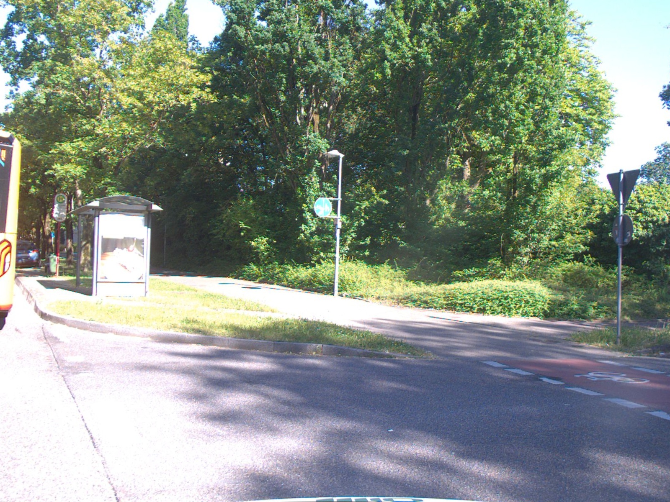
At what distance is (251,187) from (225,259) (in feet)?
13.4

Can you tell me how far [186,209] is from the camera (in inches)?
1535

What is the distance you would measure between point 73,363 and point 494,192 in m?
15.4

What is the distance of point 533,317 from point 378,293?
522 centimetres

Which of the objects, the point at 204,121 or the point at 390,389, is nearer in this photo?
the point at 390,389

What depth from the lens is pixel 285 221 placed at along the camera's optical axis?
31.7m

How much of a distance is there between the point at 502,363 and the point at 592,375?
1.30 meters

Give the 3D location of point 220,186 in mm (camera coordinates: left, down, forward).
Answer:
(6044, -3245, 35782)

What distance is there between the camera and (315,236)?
2663cm

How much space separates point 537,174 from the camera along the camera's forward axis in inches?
774

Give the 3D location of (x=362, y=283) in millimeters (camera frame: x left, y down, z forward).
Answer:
(-896, 1030, 22151)

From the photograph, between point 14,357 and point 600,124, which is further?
point 600,124

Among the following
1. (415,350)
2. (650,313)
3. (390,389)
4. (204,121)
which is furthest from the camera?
(204,121)

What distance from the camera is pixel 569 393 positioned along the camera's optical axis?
25.9 ft

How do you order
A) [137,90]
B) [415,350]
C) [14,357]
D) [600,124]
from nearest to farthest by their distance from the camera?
[14,357]
[415,350]
[137,90]
[600,124]

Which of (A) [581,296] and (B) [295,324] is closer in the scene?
(B) [295,324]

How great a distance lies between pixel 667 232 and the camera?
68.8 feet

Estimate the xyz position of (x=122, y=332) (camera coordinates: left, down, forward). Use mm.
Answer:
(3722, 1359, 11849)

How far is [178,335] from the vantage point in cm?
1130

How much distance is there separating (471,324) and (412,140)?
44.0ft

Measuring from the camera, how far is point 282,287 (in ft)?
84.0

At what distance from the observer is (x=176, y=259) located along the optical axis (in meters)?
42.9

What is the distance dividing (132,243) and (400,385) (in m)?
13.0
